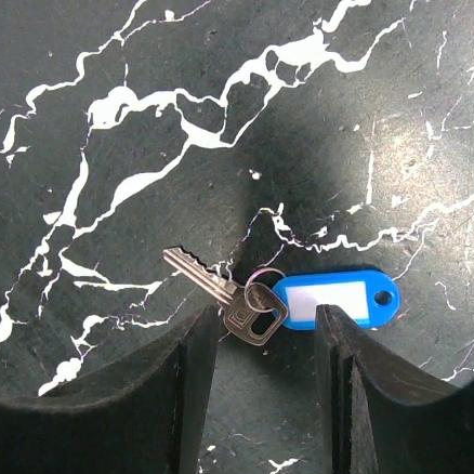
<question>Would sliding the blue key at x=368, y=297 rightward in the image start closing the horizontal gap to the silver key at x=238, y=316?</question>
<answer>no</answer>
<question>Suppose an object were set at the exact midpoint of the blue key at x=368, y=297 and the silver key at x=238, y=316. Would it show up left of the blue key at x=368, y=297 in the image?</question>
<answer>yes</answer>
